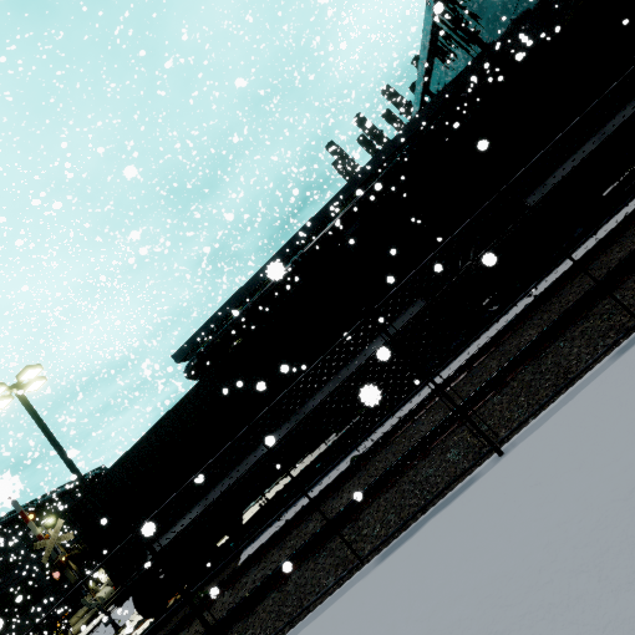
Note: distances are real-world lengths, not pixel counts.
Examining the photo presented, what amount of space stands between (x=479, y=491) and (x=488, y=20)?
30.5 m

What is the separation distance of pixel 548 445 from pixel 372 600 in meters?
2.36

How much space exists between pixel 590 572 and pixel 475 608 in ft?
2.92

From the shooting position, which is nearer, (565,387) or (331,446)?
(565,387)

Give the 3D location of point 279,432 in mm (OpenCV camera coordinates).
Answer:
(-989, 2959, 10530)

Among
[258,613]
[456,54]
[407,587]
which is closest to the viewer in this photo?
[407,587]

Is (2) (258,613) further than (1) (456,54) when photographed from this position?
No

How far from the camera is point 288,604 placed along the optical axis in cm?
558

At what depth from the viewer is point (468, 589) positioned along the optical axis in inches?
127

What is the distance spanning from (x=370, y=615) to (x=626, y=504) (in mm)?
2595

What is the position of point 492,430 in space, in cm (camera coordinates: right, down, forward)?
(199, 127, 462)

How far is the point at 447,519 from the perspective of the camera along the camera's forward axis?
4353mm

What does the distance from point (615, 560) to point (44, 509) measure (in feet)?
206

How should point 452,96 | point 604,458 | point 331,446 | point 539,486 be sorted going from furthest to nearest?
point 452,96 → point 331,446 → point 539,486 → point 604,458

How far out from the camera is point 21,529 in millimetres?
46291

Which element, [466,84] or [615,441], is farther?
[466,84]

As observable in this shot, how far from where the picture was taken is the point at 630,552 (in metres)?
2.47

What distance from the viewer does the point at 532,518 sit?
3328 millimetres

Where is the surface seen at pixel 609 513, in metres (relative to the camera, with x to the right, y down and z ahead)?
(1.95, 1.30, 2.75)

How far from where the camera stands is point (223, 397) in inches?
430

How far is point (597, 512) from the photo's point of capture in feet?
9.32

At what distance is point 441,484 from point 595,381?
6.93ft

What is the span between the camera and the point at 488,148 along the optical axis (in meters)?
9.68
